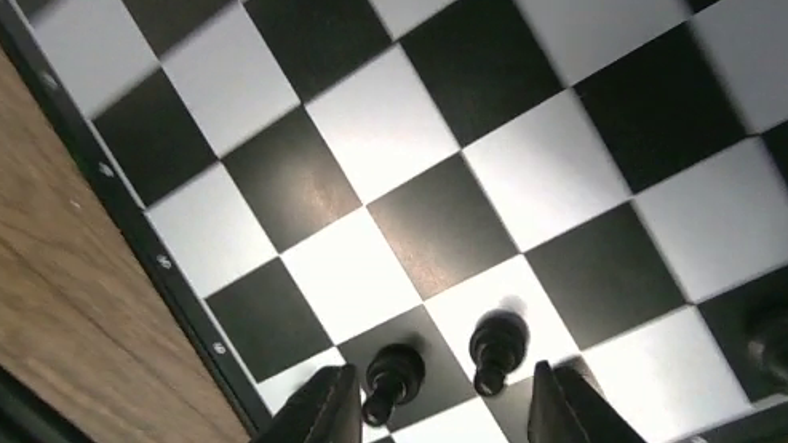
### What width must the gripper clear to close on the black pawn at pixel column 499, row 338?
Roughly 0.6 inches.

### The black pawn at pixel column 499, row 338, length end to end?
Roughly 0.8 inches.

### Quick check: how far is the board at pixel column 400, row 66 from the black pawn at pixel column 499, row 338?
Roughly 3.0 inches.

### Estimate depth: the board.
Roughly 6.4 inches.

